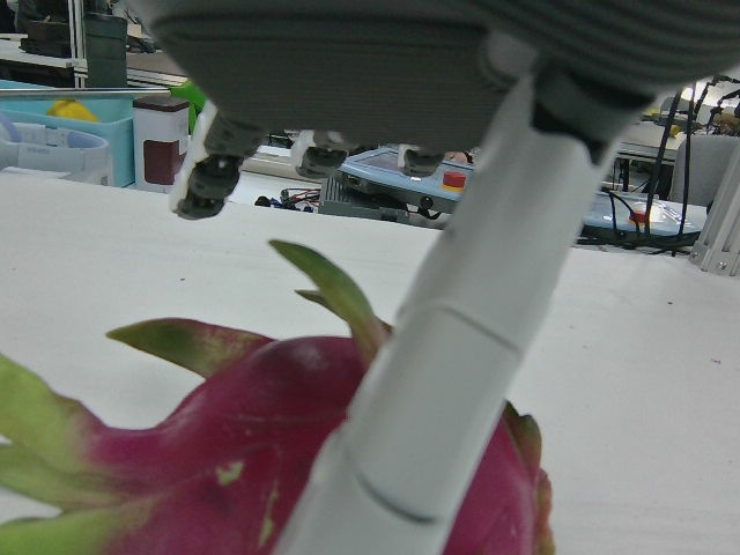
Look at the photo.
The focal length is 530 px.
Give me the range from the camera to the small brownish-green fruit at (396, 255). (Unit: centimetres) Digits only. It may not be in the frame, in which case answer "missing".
missing
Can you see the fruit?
yes
